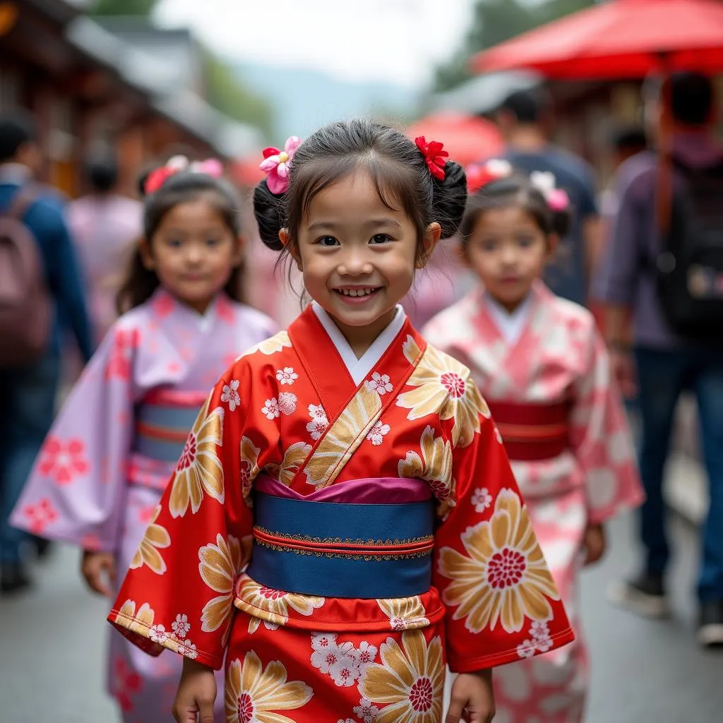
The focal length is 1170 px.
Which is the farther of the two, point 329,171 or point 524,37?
point 524,37

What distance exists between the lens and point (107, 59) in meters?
14.5

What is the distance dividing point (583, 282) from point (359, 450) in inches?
134

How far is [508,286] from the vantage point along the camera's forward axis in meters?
3.69

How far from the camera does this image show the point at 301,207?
2492 millimetres

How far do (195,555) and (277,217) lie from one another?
0.78 meters

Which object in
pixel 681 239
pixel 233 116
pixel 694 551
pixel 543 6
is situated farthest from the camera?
pixel 233 116

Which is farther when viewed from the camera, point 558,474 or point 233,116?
point 233,116

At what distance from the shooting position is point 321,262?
96.1 inches

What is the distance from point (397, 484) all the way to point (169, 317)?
1.39m

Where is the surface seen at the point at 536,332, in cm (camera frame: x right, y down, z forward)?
(55, -9, 369)

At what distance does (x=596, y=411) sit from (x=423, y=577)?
1.32 metres

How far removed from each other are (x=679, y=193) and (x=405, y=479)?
2989 millimetres

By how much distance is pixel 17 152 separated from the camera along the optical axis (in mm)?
5930

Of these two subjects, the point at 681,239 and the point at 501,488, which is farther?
the point at 681,239

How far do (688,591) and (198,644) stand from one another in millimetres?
3665

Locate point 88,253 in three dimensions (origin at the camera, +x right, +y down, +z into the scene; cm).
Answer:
(-180, -72, 775)

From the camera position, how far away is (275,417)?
8.18 ft

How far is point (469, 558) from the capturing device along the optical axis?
8.70 ft

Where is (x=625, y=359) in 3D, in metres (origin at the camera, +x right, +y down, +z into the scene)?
(1.39, -0.01, 6.18)

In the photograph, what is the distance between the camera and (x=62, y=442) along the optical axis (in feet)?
11.8

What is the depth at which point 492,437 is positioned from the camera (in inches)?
105

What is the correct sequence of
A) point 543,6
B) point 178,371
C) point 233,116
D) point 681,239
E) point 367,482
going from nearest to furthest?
1. point 367,482
2. point 178,371
3. point 681,239
4. point 543,6
5. point 233,116
